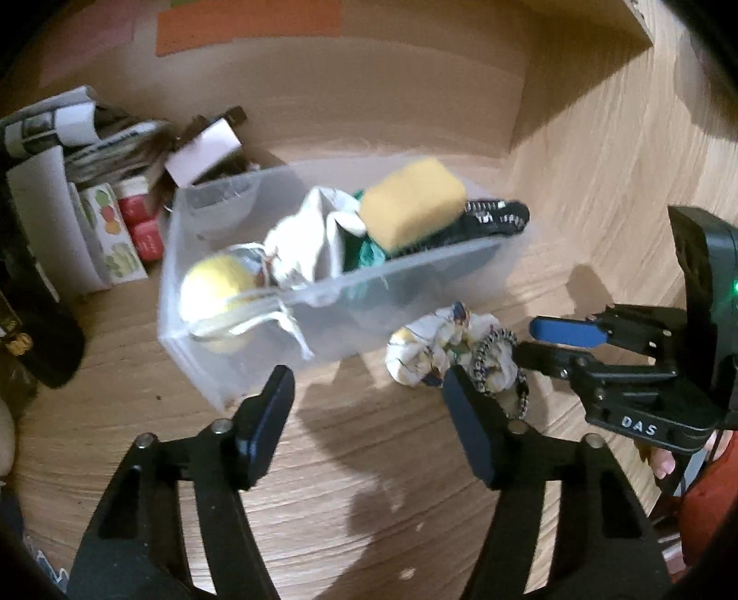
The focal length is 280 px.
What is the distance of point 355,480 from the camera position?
12.8 centimetres

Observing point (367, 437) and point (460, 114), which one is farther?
point (460, 114)

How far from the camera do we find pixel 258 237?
26.1 cm

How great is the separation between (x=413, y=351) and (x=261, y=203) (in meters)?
0.18

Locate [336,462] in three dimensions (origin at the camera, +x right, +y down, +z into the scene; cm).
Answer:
(-1.7, 8.8, 13.4)

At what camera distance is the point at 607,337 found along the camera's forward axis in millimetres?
141

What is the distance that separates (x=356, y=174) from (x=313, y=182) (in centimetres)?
4.5

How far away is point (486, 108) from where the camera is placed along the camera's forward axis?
34.1cm

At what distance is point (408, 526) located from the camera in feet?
0.36

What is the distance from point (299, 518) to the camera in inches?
4.31

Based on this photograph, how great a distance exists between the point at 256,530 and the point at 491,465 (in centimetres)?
12.3

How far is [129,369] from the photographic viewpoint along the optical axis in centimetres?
14.9

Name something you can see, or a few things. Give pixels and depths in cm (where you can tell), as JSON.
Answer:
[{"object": "floral scrunchie", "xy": [428, 350], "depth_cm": 17.5}, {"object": "yellow sponge", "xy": [410, 207], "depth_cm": 14.2}, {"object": "yellow ball", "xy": [216, 281], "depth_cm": 11.3}, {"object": "clear plastic bin", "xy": [322, 318]}]

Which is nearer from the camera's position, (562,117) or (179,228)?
(179,228)

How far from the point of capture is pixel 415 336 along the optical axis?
0.592 ft

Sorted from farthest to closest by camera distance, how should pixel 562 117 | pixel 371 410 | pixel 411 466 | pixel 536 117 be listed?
1. pixel 536 117
2. pixel 562 117
3. pixel 371 410
4. pixel 411 466

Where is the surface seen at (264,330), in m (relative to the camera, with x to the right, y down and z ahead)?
(-0.046, 0.014, 0.120)

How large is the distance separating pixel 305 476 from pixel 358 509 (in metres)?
0.03
